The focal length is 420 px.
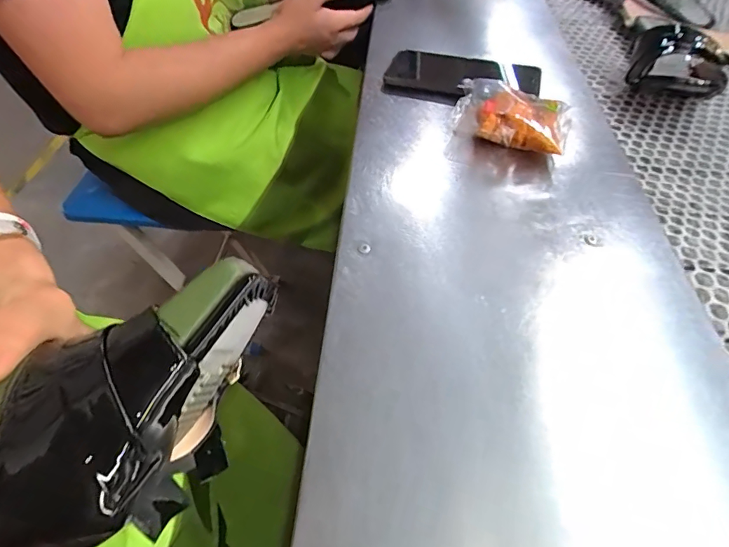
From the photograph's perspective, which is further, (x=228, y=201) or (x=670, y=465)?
(x=228, y=201)

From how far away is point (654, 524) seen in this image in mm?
377

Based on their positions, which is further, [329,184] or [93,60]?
[329,184]

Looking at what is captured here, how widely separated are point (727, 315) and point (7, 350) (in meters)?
0.411

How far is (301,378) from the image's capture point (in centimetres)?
83.1

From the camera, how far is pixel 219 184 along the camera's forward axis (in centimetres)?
60.9

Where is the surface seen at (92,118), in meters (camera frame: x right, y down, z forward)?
(-0.294, -0.167, 0.457)

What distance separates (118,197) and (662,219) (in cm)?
73.1

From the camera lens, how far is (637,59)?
1.536 feet

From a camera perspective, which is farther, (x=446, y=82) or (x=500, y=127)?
(x=446, y=82)

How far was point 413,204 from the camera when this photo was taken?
415 mm

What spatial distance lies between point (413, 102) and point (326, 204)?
262mm

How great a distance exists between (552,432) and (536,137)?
0.965 ft

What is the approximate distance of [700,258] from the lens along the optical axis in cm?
32.1

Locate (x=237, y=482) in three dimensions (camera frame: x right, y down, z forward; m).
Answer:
(-0.129, 0.214, 0.432)

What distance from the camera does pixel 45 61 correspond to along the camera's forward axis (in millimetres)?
415

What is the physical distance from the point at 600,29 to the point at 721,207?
0.389 m

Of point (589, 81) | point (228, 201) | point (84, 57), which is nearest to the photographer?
point (84, 57)

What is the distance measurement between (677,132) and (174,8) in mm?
592

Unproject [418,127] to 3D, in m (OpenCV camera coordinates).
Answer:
(0.053, -0.142, 0.410)

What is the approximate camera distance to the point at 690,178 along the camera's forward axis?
400 mm

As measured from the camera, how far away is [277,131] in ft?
2.121

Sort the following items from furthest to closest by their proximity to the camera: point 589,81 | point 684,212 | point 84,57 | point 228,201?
1. point 228,201
2. point 589,81
3. point 84,57
4. point 684,212
